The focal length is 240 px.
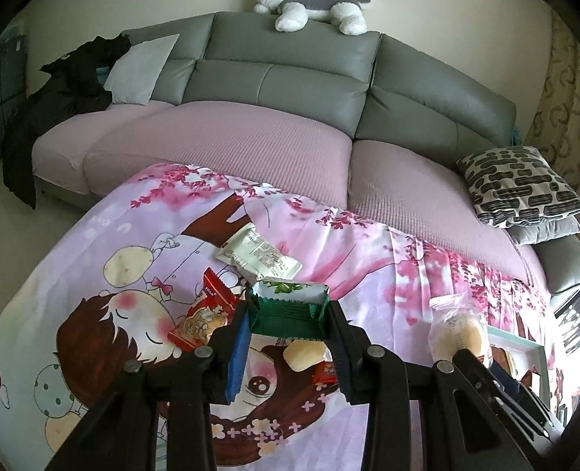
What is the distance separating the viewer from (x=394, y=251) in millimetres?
350

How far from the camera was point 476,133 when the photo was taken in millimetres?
744

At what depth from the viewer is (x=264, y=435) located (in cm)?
15.1

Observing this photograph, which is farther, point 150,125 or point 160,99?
point 160,99

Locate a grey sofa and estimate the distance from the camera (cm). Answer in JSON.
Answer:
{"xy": [287, 80], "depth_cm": 80.2}

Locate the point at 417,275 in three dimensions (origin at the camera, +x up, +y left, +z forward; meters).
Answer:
(-0.058, -0.194, 0.321)

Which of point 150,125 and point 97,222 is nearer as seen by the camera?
point 97,222

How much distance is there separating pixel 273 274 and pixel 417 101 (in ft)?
3.150

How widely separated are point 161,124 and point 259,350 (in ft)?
2.257

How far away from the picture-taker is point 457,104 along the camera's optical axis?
28.44 inches

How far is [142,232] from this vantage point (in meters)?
0.273

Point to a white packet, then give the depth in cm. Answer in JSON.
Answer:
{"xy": [258, 257], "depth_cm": 26.7}

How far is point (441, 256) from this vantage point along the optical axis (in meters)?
0.362

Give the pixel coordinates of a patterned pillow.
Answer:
[521, 184]

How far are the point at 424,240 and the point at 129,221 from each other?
499 mm

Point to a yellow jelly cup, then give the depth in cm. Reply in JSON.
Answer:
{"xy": [303, 353], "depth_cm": 18.9}

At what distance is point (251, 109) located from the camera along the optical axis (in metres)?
0.774

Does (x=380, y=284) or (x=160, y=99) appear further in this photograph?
(x=160, y=99)

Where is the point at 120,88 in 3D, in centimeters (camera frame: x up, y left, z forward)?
(70.8, 79.2, 75.0)

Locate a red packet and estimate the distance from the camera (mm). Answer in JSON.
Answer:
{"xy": [206, 317], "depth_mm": 179}

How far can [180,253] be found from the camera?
0.857ft

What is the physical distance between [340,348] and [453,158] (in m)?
0.996

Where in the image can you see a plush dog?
(310,6)
